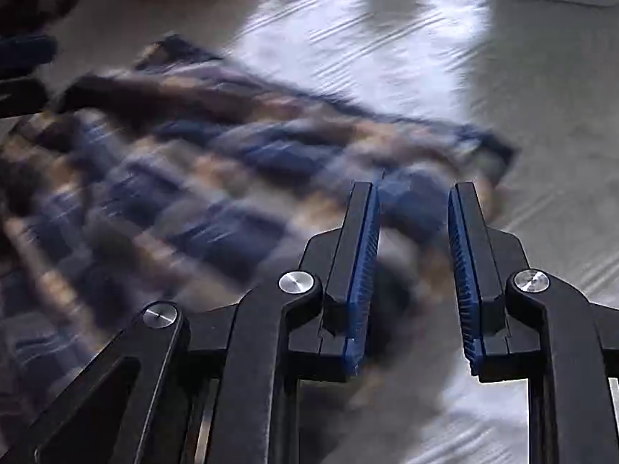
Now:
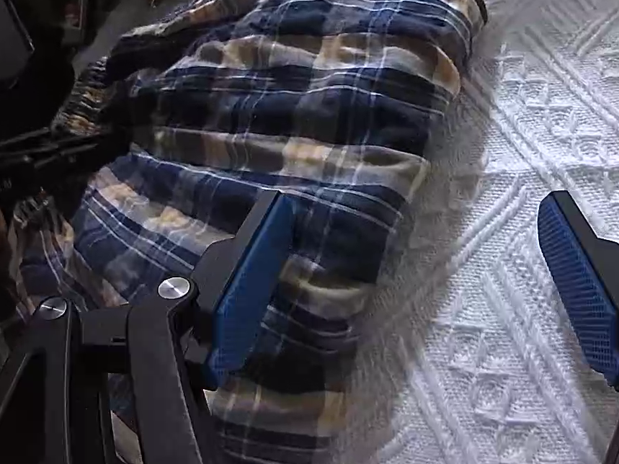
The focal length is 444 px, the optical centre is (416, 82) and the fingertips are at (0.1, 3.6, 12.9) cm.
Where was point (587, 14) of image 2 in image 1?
[604, 244]
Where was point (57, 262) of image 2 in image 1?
out of view
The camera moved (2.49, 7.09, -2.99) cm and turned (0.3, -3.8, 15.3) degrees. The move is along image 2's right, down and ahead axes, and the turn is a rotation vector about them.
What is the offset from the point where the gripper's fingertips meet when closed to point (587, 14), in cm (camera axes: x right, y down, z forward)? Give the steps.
Match in image 1: (604, 244)
Lens distortion: too large to triangulate
Depth ≈ 17.9 cm
Right of the camera ≈ 7.4 cm
Down from the camera ≈ -2.9 cm
From the fingertips = (right, down, depth) − fingertips = (7.4, -2.9, 17.9) − (0.1, 3.6, 12.9) = (7.3, -6.5, 5.0) cm
Between the fingers? no
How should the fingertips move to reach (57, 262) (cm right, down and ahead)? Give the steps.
Match in image 1: out of view, so can't triangulate
Depth ≈ 13.4 cm
Right of the camera ≈ -15.7 cm
Down from the camera ≈ 7.9 cm
From the fingertips = (right, down, depth) − fingertips = (-15.7, 7.9, 13.4) − (0.1, 3.6, 12.9) = (-15.8, 4.3, 0.5) cm
Between the fingers? no
